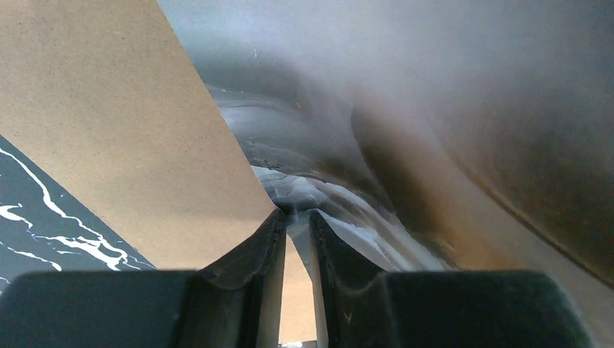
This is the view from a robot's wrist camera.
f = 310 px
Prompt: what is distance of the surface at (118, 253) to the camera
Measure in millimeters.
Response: 174mm

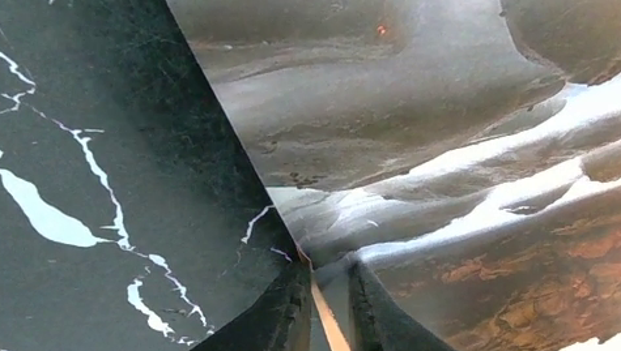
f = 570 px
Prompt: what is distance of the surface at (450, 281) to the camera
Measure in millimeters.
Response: 162mm

